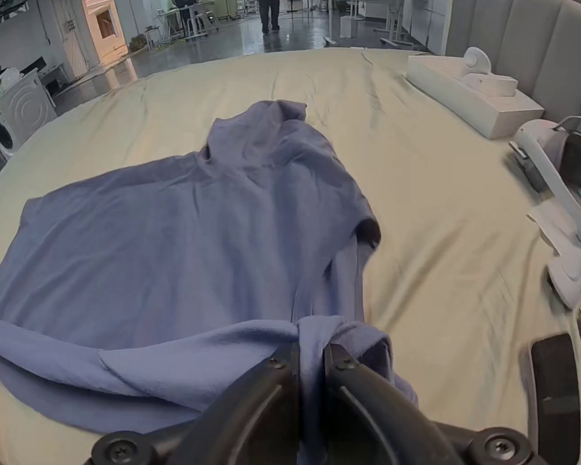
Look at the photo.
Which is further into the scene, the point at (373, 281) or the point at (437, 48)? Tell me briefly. Probably the point at (437, 48).
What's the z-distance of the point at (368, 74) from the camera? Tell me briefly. Around 0.54 m.
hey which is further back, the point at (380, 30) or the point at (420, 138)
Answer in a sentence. The point at (380, 30) lies farther out.
